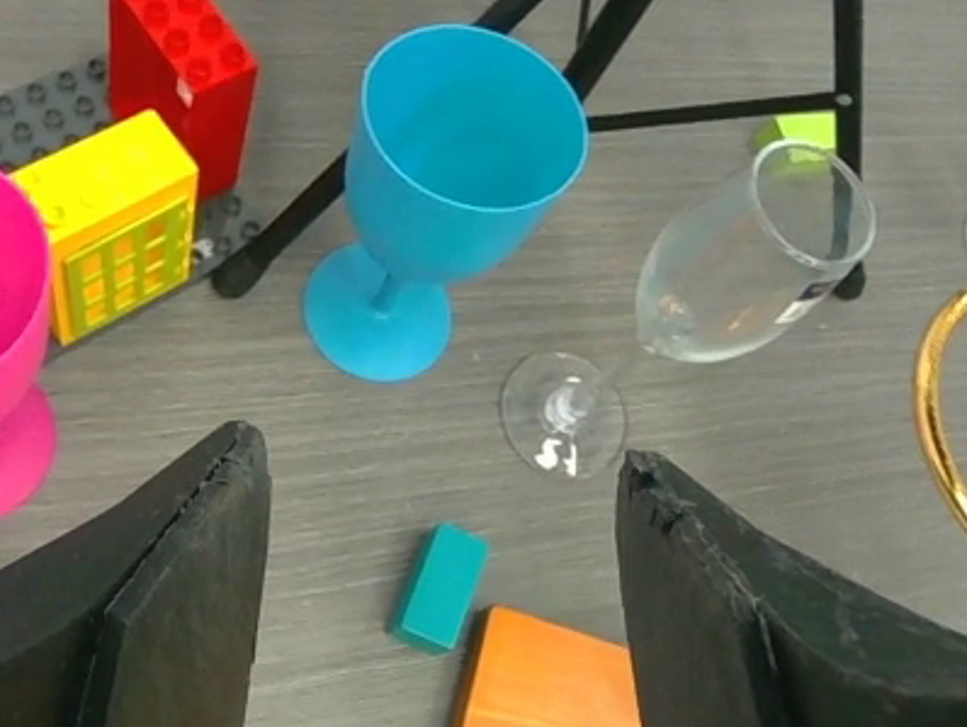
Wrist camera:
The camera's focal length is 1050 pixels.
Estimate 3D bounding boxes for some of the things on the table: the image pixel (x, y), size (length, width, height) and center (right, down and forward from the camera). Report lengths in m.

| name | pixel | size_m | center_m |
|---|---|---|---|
| blue plastic goblet | [465, 137] | [0.086, 0.085, 0.165] | [-0.026, -0.059, 0.450] |

